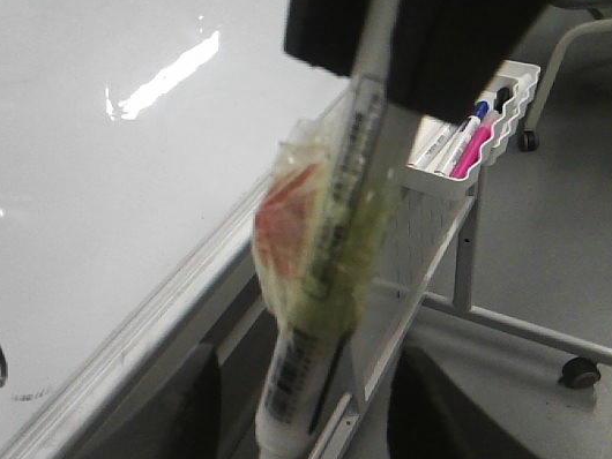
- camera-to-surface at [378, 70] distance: 4 inches
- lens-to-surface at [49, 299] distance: 9 inches
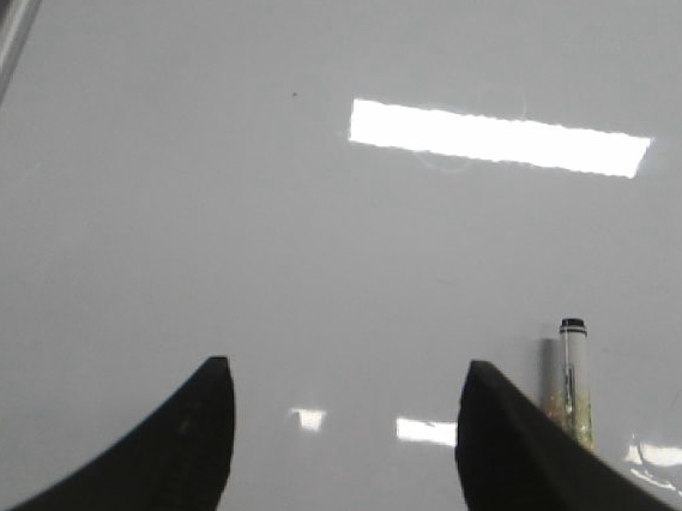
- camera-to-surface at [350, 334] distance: 14 inches
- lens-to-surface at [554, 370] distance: 14 inches
